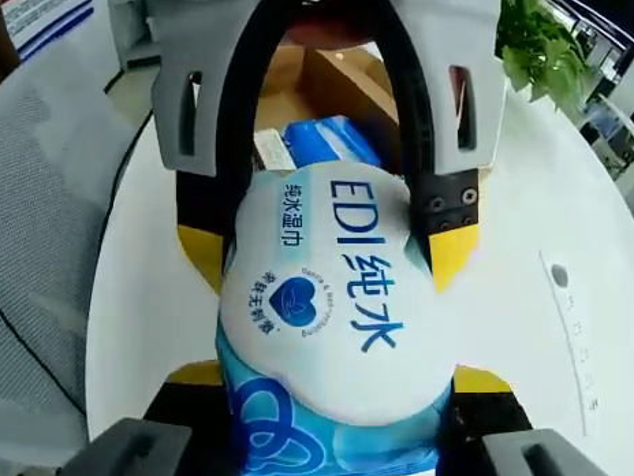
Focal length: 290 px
| distance camera to the spot at pixel column 245, row 439 | 6.7 centimetres |
| more remote of the spot at pixel column 533, row 47 and the spot at pixel column 429, row 43 | the spot at pixel column 533, row 47 |
| the spot at pixel column 386, row 147 vs the spot at pixel column 394, row 294 nearer | the spot at pixel column 394, row 294 |
